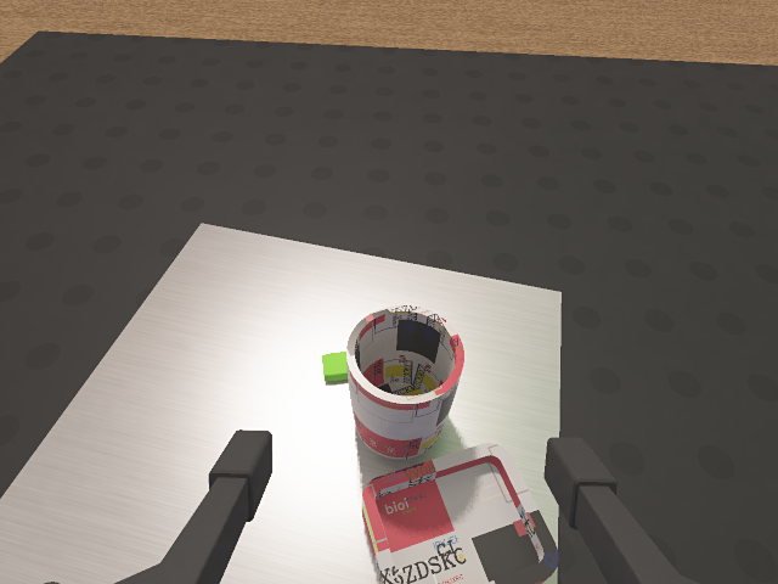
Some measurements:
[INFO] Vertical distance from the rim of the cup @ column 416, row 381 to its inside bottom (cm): 7 centimeters
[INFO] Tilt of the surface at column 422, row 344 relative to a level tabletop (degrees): 89°
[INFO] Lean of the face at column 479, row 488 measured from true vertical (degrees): 90°
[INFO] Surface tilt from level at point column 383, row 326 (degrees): 90°
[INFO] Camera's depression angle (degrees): 49°
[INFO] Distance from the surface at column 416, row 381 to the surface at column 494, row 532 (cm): 10 centimeters
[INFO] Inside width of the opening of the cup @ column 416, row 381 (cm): 5 centimeters
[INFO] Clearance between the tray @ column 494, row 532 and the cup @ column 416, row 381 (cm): 1 centimeter
